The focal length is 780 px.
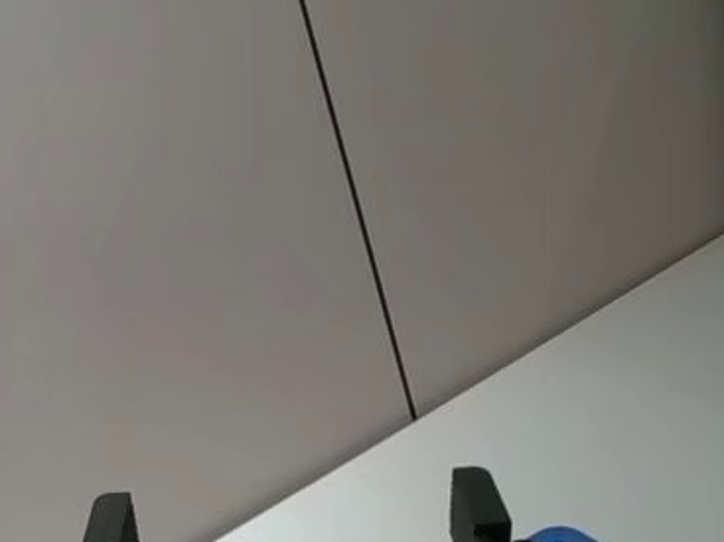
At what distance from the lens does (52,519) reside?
474 mm

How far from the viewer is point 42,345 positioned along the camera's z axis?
0.45 meters

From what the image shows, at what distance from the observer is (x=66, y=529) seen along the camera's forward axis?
18.90 inches

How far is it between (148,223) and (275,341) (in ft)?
0.41

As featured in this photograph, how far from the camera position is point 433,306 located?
2.030 ft

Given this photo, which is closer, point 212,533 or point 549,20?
point 212,533

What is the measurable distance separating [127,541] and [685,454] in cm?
43.6

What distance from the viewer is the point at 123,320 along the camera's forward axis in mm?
479

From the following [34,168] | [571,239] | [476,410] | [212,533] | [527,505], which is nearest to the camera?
[34,168]

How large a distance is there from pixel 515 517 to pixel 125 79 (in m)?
0.36

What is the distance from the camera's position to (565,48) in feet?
2.10

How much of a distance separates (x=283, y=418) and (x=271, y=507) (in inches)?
2.62

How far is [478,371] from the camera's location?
25.92 inches

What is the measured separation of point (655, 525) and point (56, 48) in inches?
17.37

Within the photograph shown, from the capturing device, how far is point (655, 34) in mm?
692

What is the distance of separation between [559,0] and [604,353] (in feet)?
0.93

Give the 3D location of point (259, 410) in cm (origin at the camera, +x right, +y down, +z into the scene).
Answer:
(-7.3, 9.9, 54.7)

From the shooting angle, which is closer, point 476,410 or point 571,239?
point 476,410

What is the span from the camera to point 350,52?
0.54 meters

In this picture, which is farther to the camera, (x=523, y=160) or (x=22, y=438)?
(x=523, y=160)

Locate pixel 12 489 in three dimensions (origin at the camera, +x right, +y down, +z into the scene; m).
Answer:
(-0.213, 0.134, 0.456)

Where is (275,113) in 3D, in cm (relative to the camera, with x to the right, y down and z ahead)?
(-5.8, -10.5, 51.4)

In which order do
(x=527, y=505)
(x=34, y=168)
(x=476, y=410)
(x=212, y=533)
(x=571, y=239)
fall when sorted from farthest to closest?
1. (x=571, y=239)
2. (x=476, y=410)
3. (x=212, y=533)
4. (x=527, y=505)
5. (x=34, y=168)
